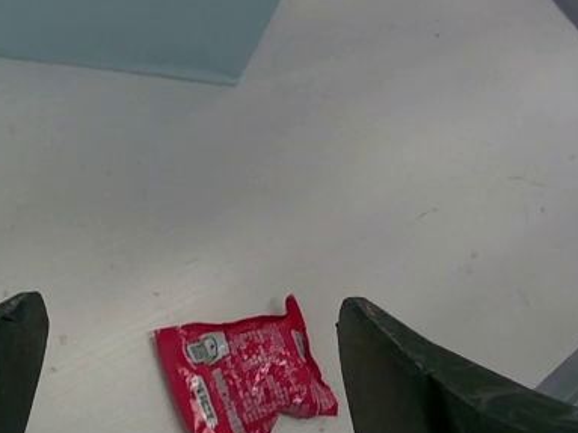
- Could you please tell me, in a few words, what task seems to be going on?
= Picking up a small packet
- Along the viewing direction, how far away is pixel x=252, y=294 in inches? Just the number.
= 16.1
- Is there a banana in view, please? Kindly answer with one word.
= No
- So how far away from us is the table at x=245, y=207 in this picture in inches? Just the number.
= 17.2
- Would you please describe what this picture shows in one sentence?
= A crumpled red packet with pale printing lies on a scuffed, whitish surface between dark gripper fingers, with a flat light-blue item at the upper left.
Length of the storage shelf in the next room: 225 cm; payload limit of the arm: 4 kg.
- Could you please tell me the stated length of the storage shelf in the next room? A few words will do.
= 225 cm
